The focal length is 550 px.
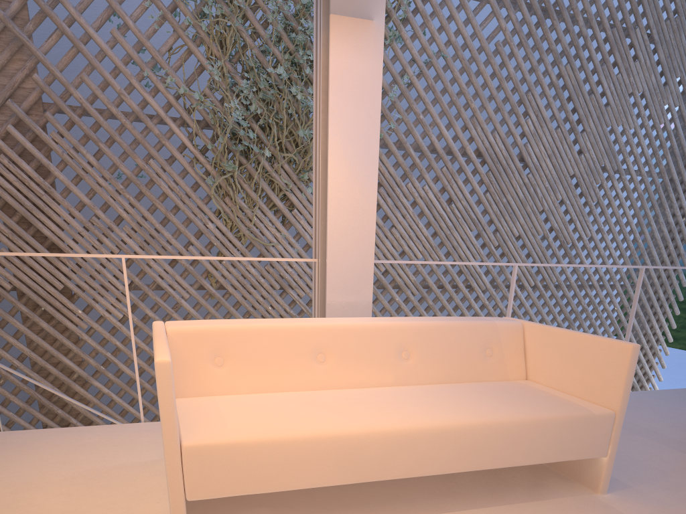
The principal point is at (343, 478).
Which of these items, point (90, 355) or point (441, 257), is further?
point (441, 257)

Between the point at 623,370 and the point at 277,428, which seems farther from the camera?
the point at 623,370

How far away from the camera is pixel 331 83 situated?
1458mm

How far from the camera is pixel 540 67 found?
4482mm

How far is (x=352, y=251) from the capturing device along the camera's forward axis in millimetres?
1638

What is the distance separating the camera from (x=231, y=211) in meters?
2.91

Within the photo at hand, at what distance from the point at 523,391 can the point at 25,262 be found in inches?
99.6

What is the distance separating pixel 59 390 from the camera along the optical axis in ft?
9.44

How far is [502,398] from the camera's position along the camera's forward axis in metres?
1.25

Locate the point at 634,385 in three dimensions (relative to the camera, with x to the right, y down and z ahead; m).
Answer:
(2.48, -0.79, 4.69)

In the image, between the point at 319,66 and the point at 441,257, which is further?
the point at 441,257

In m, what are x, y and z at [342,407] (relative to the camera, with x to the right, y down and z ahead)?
(0.00, -0.15, 1.14)

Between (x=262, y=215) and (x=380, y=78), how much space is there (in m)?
1.61

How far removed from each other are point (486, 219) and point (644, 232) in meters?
1.29

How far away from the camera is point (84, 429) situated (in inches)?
64.8

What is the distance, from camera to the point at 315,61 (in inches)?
60.8

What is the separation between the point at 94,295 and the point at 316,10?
178 cm

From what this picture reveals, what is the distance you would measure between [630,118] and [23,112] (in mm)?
3665

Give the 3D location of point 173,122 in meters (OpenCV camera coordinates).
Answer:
(-0.82, -1.72, 2.66)

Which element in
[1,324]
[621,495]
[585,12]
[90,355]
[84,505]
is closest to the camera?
[84,505]

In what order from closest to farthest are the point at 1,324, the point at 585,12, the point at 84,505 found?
the point at 84,505 → the point at 1,324 → the point at 585,12

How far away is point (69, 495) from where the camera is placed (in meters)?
1.22

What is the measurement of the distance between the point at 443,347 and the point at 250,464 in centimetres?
68
